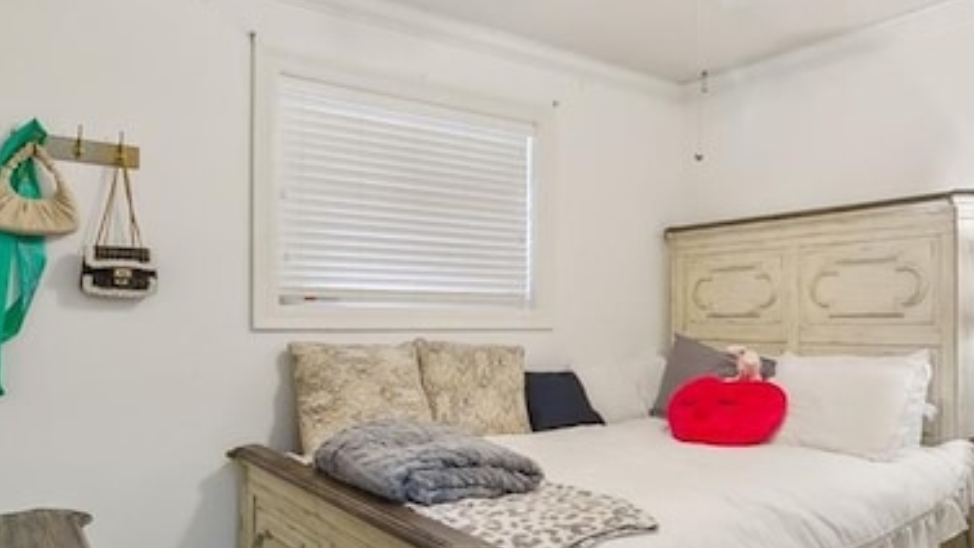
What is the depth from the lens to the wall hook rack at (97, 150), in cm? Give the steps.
Edge pixels: (44, 143), (140, 155)
True span parallel to the image plane ≈ 32.9 cm
Apparent span = sqrt((140 - 44)^2 + (155 - 143)^2) = 97 px
Focal length ≈ 760 px
Depth = focal length * true span / apparent span = 760 * 32.9 / 97 = 257.8 cm
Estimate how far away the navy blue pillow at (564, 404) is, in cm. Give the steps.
Edge pixels: (527, 419), (604, 419)
True span parallel to the image plane ≈ 34.8 cm
Apparent span = 604 - 527 = 77 px
Depth = focal length * true span / apparent span = 760 * 34.8 / 77 = 343.5 cm
